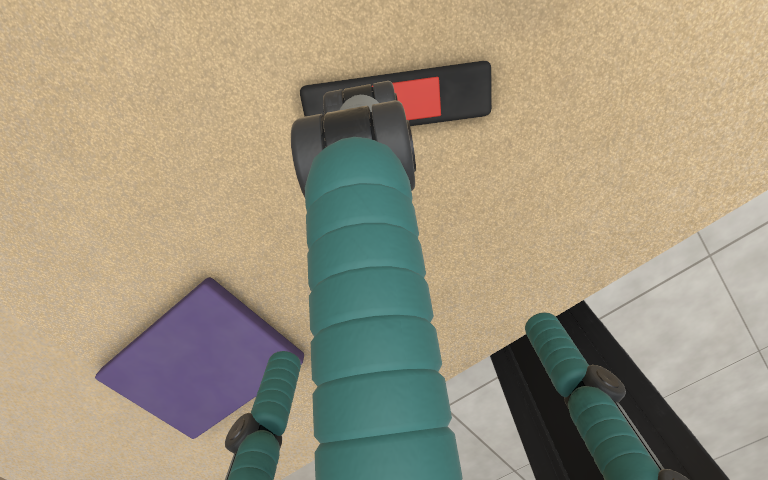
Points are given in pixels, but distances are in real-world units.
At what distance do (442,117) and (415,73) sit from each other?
0.047 meters

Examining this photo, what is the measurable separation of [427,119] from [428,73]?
0.041 m

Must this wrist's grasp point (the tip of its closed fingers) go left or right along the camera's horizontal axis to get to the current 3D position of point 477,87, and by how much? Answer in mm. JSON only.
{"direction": "right", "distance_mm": 80}

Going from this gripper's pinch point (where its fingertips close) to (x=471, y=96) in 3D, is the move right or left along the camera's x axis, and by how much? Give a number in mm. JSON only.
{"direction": "right", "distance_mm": 75}

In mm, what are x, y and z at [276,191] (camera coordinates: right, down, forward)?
(-115, -52, 422)

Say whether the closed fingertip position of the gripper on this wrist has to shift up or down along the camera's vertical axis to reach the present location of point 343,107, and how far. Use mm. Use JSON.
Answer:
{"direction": "up", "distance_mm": 46}

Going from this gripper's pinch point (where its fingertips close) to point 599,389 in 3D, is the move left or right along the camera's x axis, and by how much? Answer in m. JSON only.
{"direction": "right", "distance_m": 0.072}

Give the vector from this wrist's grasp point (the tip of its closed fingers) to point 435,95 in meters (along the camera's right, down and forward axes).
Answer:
(0.041, -0.152, 0.191)

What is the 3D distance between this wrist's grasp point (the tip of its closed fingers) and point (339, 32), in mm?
278

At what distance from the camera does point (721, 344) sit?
151.0 centimetres

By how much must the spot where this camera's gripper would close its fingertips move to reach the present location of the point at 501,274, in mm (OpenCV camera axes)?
(134, 23, 300)

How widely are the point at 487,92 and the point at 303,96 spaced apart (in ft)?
0.562

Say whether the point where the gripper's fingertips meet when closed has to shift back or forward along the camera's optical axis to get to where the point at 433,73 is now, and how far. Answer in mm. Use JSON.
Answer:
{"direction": "forward", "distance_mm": 186}

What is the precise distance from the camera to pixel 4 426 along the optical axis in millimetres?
570

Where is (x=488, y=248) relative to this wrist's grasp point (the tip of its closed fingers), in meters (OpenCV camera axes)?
(0.114, -0.008, 0.284)

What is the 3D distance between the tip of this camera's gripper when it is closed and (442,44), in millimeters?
276

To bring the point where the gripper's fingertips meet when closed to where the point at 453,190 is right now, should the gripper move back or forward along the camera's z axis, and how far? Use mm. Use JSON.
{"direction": "forward", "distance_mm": 251}

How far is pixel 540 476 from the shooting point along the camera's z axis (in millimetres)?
697

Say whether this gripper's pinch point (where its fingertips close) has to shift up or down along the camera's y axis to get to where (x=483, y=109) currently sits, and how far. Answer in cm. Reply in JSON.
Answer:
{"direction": "up", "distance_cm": 14.2}

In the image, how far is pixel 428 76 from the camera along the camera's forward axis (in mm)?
362
